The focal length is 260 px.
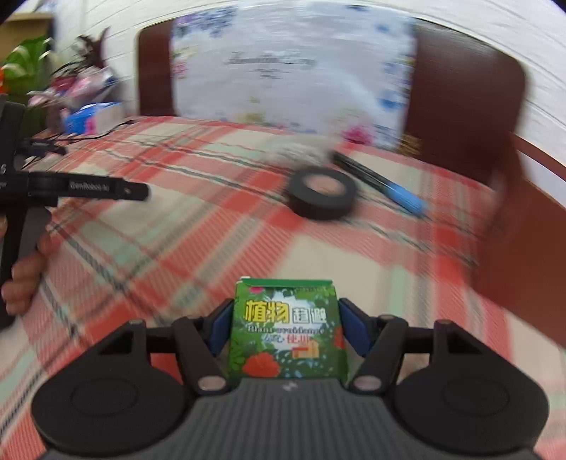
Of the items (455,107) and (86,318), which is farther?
(455,107)

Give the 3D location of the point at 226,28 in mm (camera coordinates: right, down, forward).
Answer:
(-117, -402, 355)

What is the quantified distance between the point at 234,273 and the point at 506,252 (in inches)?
7.89

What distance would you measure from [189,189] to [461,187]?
1.141 feet

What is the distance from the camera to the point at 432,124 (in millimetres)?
339

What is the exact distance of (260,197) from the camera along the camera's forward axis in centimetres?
25.4

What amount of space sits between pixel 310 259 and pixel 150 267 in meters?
0.121

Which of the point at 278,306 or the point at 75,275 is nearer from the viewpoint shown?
the point at 278,306

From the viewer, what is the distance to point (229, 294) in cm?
16.6

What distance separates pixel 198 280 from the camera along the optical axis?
0.565 ft

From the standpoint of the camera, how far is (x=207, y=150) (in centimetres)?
33.9

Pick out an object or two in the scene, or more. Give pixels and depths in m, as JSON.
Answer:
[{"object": "blue cap", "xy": [406, 199], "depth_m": 0.254}]

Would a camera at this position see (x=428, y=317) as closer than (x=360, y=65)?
Yes

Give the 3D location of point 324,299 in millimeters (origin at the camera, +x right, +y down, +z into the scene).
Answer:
(16, 26, 123)

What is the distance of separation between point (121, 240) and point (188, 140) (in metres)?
0.237

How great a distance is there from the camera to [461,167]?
355 mm

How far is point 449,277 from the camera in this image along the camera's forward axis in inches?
7.40

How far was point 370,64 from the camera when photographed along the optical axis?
12.74 inches
